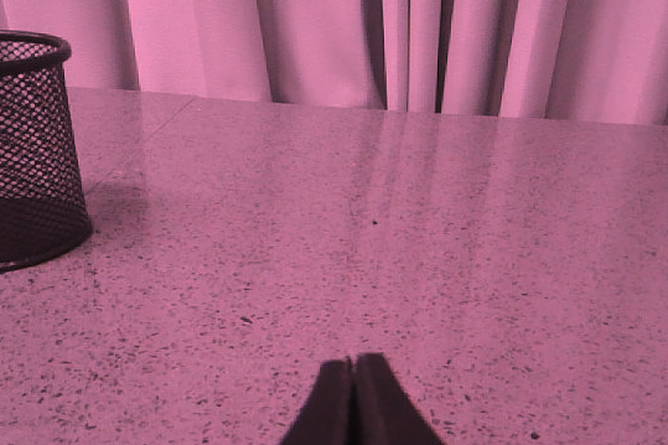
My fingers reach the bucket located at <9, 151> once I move 6.0 in left, 0.4 in up and 6.8 in forward.
